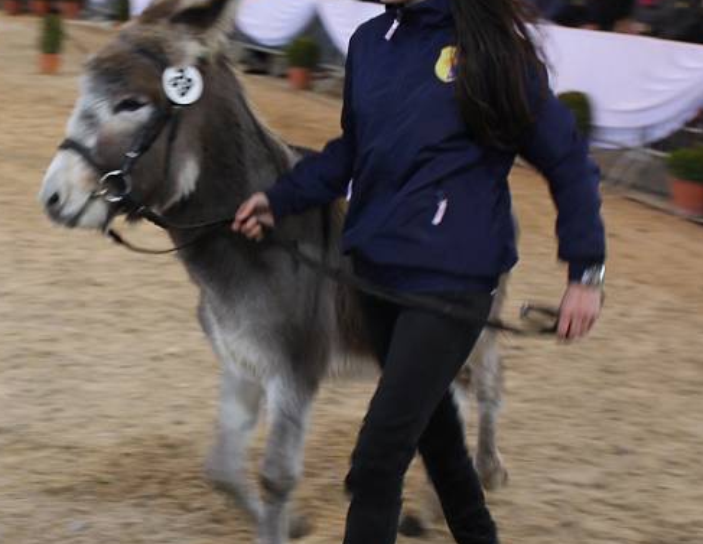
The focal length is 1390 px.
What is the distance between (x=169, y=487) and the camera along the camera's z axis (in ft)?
17.6

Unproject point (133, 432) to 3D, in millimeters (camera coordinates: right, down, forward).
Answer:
(-935, 688, 5991)

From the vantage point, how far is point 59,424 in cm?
600

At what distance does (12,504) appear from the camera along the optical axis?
5.08 meters

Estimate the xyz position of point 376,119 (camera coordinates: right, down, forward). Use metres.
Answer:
(0.06, -0.39, 3.58)

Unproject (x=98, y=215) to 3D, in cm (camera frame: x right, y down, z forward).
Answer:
(-72, -16, 398)

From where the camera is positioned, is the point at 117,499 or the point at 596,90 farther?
the point at 596,90

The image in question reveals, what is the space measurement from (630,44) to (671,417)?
7.66 metres

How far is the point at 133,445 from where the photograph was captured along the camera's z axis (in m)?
5.82

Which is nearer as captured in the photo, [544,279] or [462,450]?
[462,450]

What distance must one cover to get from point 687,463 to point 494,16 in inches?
126

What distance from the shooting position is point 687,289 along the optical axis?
9.73 m

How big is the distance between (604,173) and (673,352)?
6543mm

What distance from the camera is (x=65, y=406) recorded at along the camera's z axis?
6.26 metres

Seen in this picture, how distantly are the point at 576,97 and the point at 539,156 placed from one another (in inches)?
436

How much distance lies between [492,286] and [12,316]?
15.1 ft

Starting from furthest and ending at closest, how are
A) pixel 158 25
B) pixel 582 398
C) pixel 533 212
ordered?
pixel 533 212 > pixel 582 398 > pixel 158 25

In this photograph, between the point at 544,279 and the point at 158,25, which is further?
the point at 544,279

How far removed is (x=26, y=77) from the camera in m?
19.8

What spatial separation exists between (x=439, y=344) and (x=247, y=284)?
929 millimetres

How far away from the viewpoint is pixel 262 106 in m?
18.6

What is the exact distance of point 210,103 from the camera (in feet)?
13.9

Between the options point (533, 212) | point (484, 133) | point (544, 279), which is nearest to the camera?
point (484, 133)
